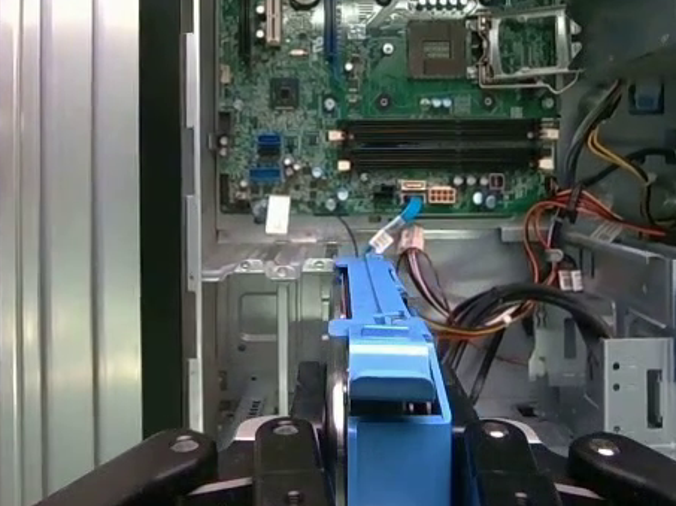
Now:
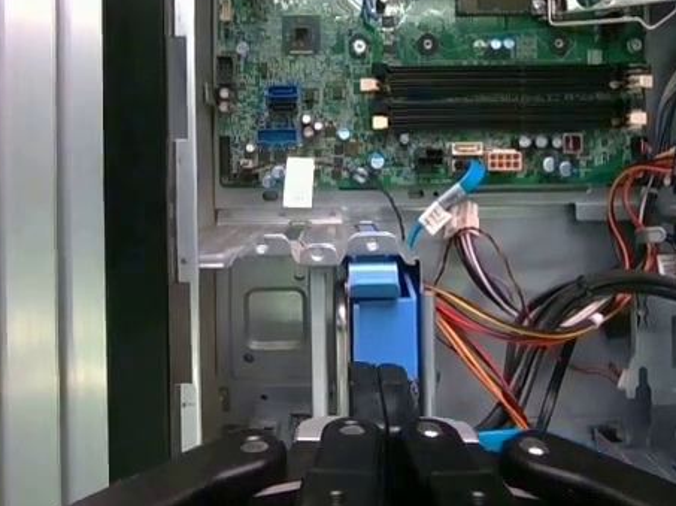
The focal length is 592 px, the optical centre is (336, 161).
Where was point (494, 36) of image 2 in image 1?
[436, 96]
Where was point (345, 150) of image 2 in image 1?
[318, 185]
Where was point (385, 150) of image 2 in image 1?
[350, 185]
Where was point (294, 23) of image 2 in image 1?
[279, 84]
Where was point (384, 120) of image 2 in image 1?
[347, 163]
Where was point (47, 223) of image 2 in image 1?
[83, 239]
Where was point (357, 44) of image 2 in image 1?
[328, 101]
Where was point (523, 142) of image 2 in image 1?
[456, 181]
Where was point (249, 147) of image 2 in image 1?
[243, 182]
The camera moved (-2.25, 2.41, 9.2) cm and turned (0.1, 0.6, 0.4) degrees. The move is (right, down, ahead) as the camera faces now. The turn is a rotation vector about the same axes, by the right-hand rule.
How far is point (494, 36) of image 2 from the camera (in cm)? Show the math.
Same point in image 1: (436, 96)
Lens distortion: small
Without the rotation = (436, 96) rotated by (-0.1, -0.6, -0.4) degrees = (429, 96)
Disparity in x = 429 - 494 = -65 px
Pixels from centre = 429 - 336 = 93 px
Depth = (focal length * move right - pixels from centre * move ahead) / disparity = (592 * (-2.25) - 93 * 9.2) / (-65) = (-1332 - 855.6) / (-65) = -2187.6 / (-65) = 33.7 cm
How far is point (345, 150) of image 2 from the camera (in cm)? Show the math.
Same point in image 1: (318, 185)
Lens distortion: small
Without the rotation = (318, 185) rotated by (-0.1, -0.6, -0.4) degrees = (312, 186)
Disparity in y = 186 - 150 = 36 px
Pixels from centre = 186 - 161 = 25 px
Depth = (focal length * move down - pixels from centre * move ahead) / disparity = (592 * 2.41 - 25 * 9.2) / 36 = (1426.72 - 230) / 36 = 1196.72 / 36 = 33.2 cm
